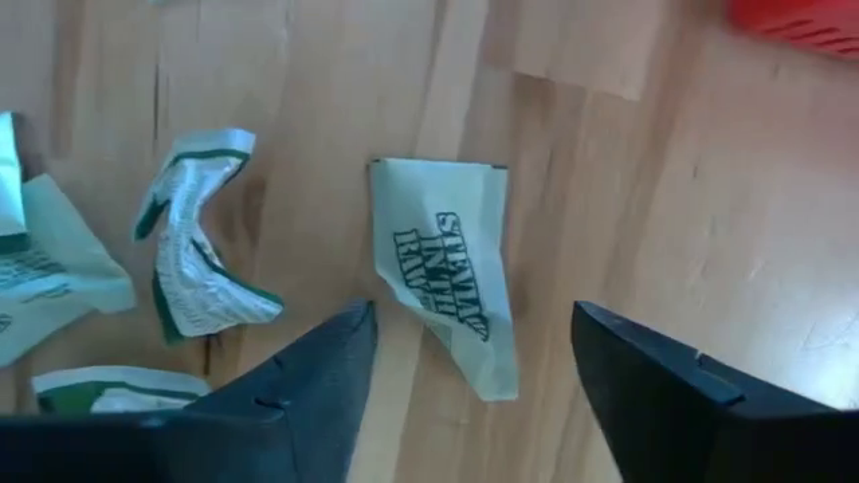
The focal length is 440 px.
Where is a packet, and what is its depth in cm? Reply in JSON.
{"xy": [436, 196], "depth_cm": 10.6}
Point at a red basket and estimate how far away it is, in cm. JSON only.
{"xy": [815, 24], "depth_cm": 10.0}
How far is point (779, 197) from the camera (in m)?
0.119
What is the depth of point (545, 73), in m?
0.108
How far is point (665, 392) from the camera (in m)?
0.070
